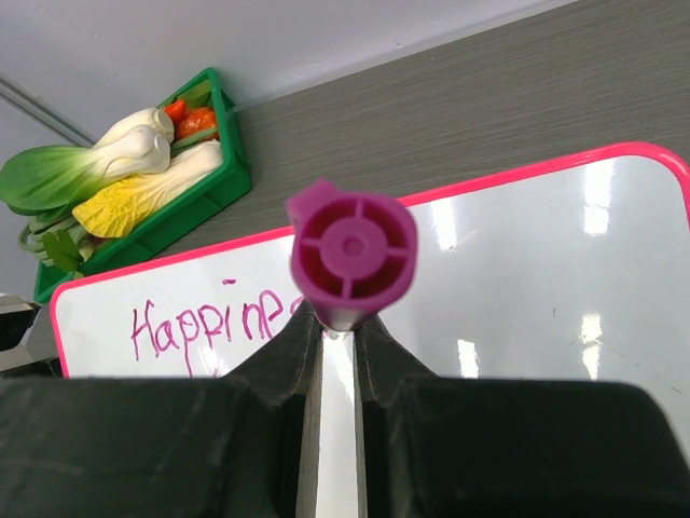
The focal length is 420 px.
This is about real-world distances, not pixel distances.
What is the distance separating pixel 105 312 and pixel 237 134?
37.2 cm

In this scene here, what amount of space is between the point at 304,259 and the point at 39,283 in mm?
705

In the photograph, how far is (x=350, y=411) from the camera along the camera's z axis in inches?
9.51

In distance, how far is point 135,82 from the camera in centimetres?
69.9

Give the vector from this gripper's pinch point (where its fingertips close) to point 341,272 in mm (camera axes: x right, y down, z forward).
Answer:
(2, -16, -98)

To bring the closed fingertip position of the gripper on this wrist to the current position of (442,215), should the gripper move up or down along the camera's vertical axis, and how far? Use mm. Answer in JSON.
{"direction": "up", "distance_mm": 39}

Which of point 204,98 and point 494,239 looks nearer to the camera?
point 494,239

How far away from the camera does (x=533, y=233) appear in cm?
19.4

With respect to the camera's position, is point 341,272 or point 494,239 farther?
point 494,239

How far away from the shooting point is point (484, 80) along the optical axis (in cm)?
45.8

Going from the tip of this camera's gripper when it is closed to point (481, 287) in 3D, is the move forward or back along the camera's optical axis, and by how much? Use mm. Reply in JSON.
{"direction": "forward", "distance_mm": 56}

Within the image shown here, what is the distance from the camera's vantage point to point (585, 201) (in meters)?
0.184

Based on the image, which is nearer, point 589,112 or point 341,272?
point 341,272

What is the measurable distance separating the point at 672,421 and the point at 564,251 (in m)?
0.084

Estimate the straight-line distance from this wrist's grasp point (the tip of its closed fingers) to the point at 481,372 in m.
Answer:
0.098

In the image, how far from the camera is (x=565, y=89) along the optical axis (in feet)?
1.333

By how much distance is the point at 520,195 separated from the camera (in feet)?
0.638

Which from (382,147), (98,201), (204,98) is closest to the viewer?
(382,147)

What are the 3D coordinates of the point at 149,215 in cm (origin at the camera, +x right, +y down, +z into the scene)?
(-25.4, -5.6, 54.0)

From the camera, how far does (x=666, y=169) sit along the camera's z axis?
17.2cm

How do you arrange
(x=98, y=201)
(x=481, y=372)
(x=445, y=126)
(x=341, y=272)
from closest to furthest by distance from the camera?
(x=341, y=272) → (x=481, y=372) → (x=445, y=126) → (x=98, y=201)

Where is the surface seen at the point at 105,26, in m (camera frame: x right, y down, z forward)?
(-0.352, -0.338, 0.608)

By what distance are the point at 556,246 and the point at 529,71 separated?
1.060 ft

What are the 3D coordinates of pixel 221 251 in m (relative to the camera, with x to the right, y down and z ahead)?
(-0.079, -0.004, 0.267)

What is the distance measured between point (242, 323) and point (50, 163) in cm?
42.9

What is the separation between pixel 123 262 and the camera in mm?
585

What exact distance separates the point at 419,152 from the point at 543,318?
29.9 centimetres
